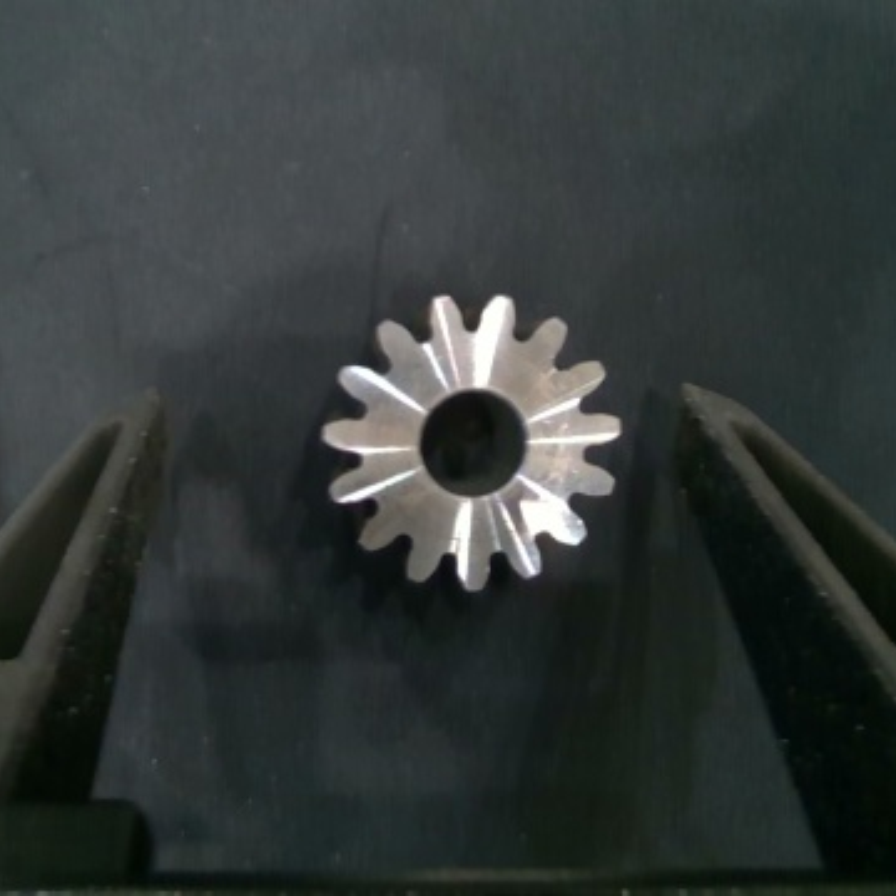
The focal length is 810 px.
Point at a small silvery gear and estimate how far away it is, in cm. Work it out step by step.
Position in the image: (476, 441)
Endpoints: (329, 443), (598, 443)
Apparent span = 598 - 329 = 269 px
Actual span: about 3.8 cm
Depth = focal length * actual span / apparent span = 810 * 3.8 / 269 = 11.4 cm
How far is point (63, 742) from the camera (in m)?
0.078
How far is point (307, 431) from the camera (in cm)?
13.8
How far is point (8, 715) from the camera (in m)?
0.071
